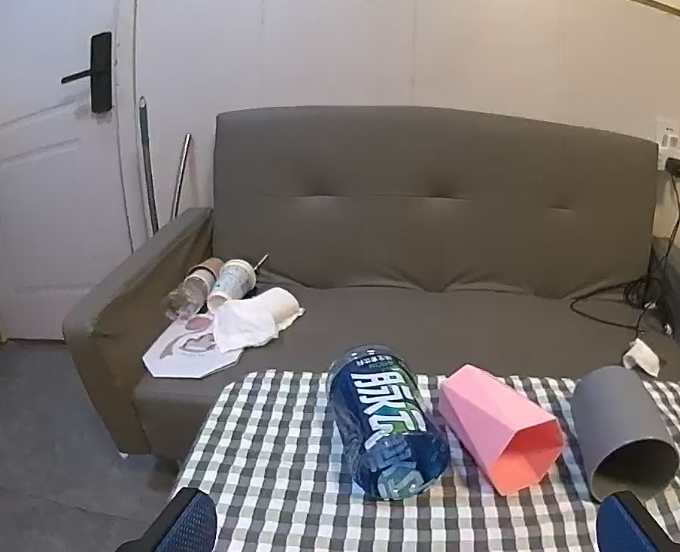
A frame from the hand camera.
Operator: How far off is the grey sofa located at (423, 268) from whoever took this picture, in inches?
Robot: 44.9
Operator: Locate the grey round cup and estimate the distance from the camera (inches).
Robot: (623, 432), 10.0 inches
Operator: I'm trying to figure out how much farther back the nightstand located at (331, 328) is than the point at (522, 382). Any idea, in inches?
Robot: No nightstand visible
